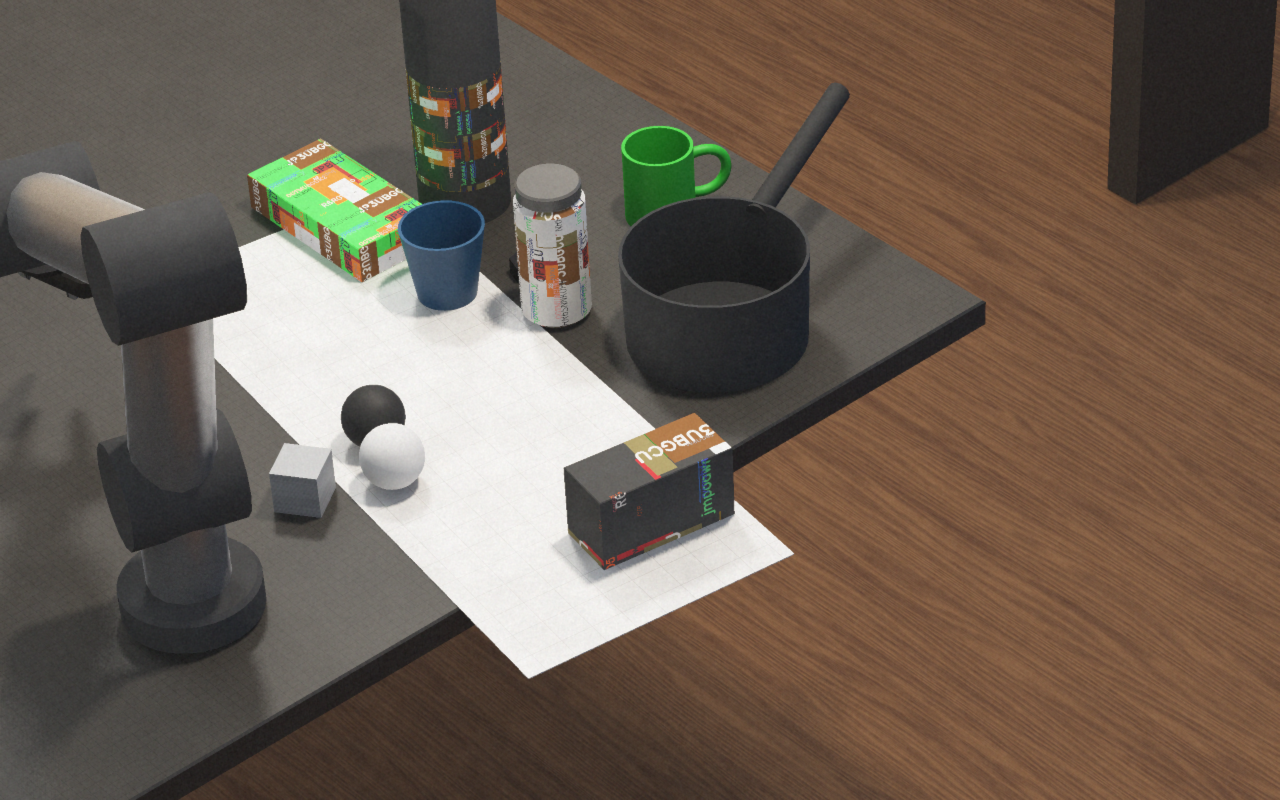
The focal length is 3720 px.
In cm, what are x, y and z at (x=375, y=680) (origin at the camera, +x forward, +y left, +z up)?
(303.9, 21.6, -22.9)

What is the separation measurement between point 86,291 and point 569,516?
18.27 inches

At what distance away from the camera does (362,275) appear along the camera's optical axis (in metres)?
3.43

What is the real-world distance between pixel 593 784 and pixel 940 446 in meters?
0.69

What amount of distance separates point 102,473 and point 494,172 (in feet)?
2.04

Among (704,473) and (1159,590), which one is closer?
(704,473)

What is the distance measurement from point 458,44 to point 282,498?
0.48m

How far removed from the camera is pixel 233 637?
3041 millimetres

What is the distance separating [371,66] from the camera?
12.249 ft

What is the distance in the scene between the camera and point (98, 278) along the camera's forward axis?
9.090 feet

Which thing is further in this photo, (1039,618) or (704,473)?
(1039,618)

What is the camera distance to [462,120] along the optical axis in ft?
11.26

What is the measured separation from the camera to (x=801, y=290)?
3.27 meters

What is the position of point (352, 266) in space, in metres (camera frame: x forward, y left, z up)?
(3.437, 0.266, 0.123)

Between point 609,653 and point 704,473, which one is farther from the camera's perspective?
point 609,653

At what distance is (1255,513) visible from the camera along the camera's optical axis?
4303mm

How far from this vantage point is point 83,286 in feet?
10.46
